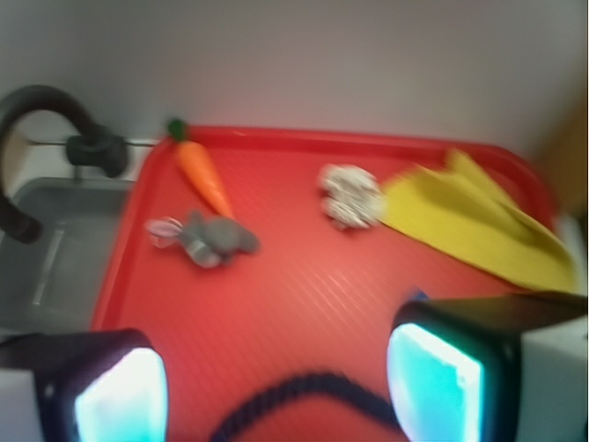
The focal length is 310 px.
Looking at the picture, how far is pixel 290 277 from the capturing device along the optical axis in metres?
0.272

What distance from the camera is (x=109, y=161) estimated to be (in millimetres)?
305

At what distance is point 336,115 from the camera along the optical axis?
31.0cm

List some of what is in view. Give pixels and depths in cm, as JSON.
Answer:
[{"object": "yellow cloth", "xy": [479, 231], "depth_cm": 28.1}, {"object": "red tray", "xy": [304, 305], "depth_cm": 26.2}, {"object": "dark faucet", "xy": [41, 98], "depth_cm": 22.3}, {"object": "grey plush bunny", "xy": [213, 239], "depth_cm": 24.6}, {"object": "crumpled white wad", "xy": [350, 195], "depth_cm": 28.5}, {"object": "grey sink", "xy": [46, 267], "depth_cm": 28.9}]

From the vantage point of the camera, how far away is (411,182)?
304 mm

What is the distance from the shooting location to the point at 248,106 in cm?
30.7

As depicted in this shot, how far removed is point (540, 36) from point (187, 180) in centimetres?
34.5

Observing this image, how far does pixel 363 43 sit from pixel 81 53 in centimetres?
25.2

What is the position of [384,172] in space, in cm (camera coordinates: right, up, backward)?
(10.9, 5.5, -31.4)

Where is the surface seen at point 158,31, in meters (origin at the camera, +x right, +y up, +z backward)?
(-0.102, 0.163, -0.245)

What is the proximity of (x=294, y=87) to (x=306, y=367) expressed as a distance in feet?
0.821

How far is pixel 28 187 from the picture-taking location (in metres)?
0.320

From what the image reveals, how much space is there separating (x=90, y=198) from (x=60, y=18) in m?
0.170

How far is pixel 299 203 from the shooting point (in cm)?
30.1

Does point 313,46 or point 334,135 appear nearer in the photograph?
point 313,46

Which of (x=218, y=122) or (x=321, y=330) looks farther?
(x=218, y=122)

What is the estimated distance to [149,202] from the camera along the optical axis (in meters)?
0.305
